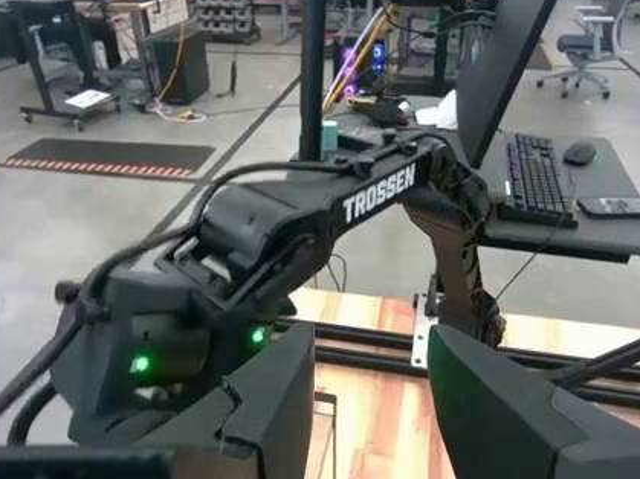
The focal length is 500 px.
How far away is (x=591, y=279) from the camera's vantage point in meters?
2.18

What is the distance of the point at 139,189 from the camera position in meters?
2.90

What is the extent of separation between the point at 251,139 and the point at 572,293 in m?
2.29

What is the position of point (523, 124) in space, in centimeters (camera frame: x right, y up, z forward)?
(156.0, 88.2, 379.1)

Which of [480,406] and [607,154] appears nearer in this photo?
[480,406]

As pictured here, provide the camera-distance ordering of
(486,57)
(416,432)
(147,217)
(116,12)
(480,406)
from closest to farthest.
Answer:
1. (480,406)
2. (416,432)
3. (486,57)
4. (147,217)
5. (116,12)

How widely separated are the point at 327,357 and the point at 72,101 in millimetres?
3621

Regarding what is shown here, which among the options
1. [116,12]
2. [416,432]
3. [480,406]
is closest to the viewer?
[480,406]

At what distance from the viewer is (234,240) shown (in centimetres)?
30.8

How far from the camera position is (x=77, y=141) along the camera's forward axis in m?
3.51

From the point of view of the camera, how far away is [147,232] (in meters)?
2.52

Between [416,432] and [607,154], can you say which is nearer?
[416,432]

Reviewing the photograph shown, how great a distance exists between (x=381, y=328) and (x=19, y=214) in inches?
100.09

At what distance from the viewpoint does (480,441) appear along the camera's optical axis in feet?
0.25

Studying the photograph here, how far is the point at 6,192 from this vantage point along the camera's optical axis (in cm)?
288.1

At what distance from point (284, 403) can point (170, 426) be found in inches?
0.64

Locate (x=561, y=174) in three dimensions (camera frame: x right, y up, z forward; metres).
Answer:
(0.578, 0.155, 1.176)

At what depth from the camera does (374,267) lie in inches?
87.13

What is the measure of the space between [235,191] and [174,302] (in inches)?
3.52

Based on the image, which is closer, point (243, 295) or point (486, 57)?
point (243, 295)

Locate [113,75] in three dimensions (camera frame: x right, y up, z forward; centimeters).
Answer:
(-164.7, 131.0, 401.4)

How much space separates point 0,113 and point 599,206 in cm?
435.0

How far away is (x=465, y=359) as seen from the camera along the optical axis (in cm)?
8.4
